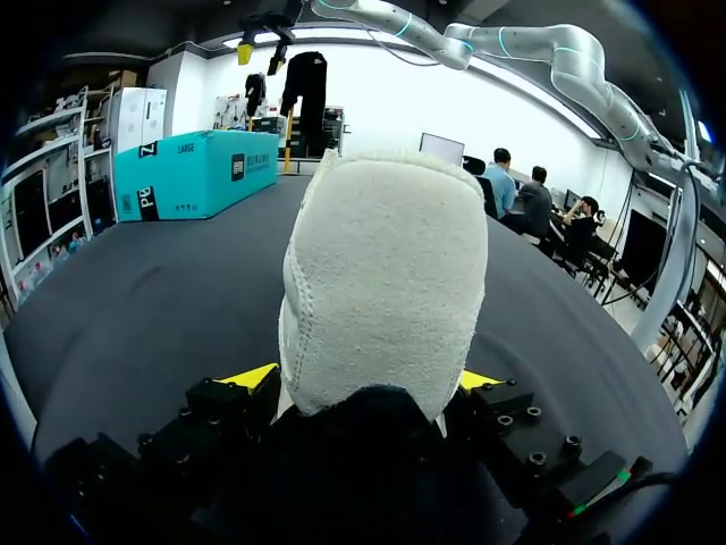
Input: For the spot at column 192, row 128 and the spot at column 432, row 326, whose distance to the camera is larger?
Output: The spot at column 192, row 128
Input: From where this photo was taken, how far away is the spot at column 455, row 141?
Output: 2.69 metres
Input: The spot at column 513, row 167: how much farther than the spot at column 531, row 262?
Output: 2.46 metres
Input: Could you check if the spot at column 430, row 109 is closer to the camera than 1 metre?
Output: No
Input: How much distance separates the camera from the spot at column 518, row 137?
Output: 2.58 metres
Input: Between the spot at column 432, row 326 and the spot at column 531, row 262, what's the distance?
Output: 0.41 metres
